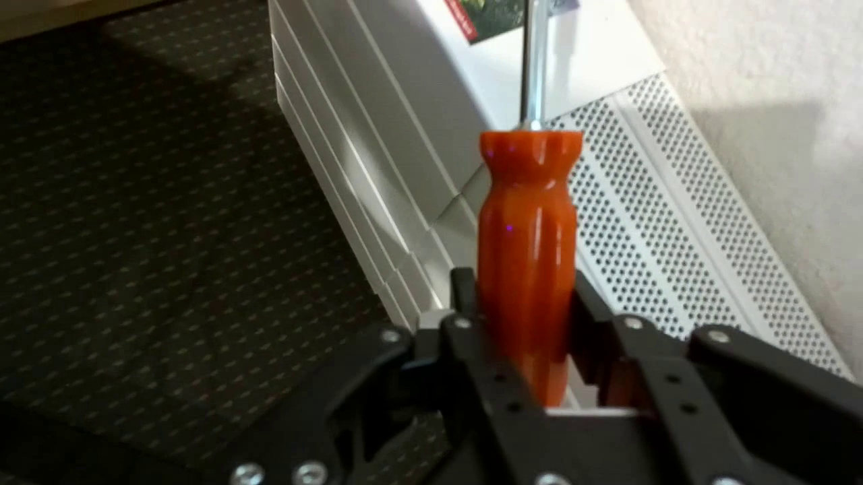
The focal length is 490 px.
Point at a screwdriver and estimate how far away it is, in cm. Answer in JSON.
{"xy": [526, 251], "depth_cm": 13.9}
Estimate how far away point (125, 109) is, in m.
0.829
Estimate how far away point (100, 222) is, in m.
0.779
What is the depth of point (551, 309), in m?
0.143
